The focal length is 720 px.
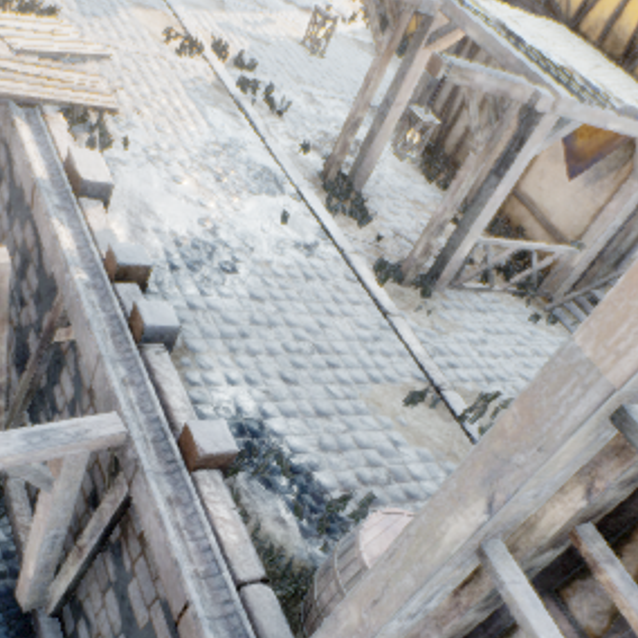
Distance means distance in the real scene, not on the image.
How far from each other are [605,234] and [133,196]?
7379mm

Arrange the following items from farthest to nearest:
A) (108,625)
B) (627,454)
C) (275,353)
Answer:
(275,353), (108,625), (627,454)

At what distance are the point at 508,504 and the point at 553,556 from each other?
3.14ft

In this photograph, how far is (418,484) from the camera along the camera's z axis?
7.75 meters

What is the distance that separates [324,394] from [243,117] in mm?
6941

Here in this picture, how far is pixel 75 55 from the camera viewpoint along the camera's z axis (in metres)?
12.3

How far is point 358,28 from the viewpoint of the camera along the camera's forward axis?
21.6 m

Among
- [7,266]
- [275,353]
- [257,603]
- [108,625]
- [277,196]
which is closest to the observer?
[257,603]

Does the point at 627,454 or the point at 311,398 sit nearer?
the point at 627,454

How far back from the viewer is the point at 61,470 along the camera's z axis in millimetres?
6243

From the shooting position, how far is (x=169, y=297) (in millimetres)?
8517

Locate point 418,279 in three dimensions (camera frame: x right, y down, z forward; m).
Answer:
(1.42, -0.47, 11.06)

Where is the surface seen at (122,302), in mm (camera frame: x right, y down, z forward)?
(-2143, -142, 7820)

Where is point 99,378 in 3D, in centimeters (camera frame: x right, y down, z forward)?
(-224, 63, 717)

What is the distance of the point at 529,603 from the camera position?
8.94 ft

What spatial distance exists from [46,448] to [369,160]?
334 inches

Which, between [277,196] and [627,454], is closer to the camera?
[627,454]

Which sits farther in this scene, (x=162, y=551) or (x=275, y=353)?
(x=275, y=353)

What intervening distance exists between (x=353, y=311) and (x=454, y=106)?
24.0 feet

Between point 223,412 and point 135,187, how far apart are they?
4.18 m

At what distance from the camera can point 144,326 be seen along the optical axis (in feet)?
23.9

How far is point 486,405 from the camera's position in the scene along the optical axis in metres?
9.15

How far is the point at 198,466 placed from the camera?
20.7ft
